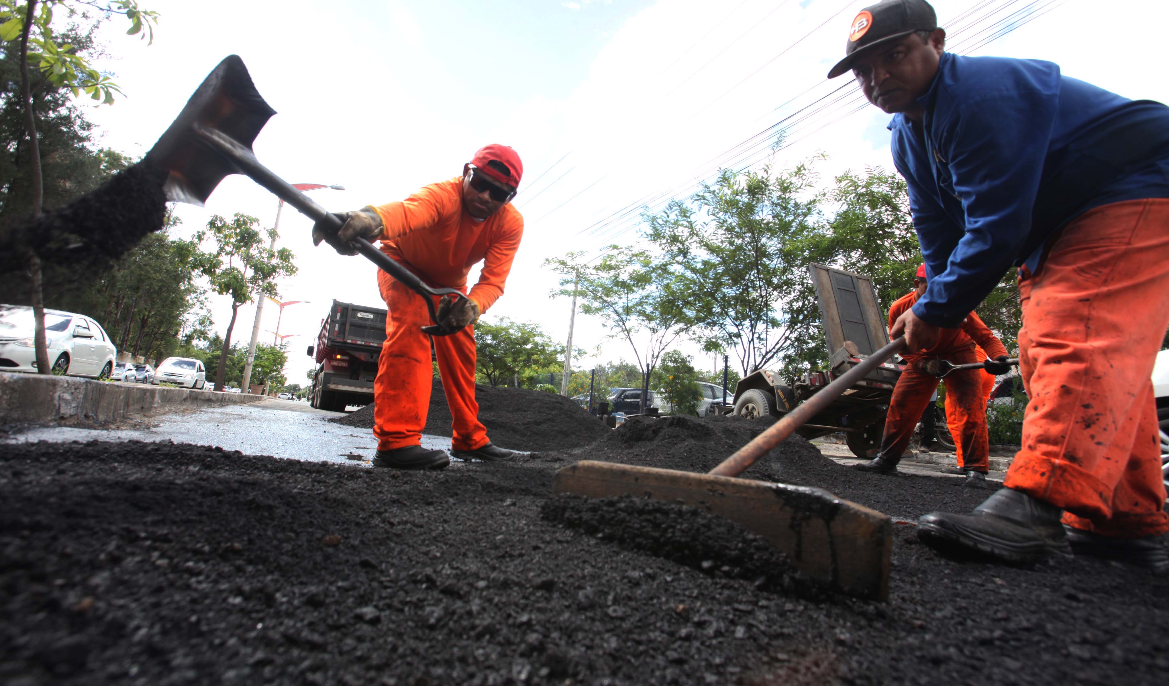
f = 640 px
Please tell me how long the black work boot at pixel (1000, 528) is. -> 32 centimetres
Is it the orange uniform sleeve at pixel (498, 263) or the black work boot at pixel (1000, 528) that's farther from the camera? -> the orange uniform sleeve
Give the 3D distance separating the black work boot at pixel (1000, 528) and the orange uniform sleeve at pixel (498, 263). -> 192 centimetres
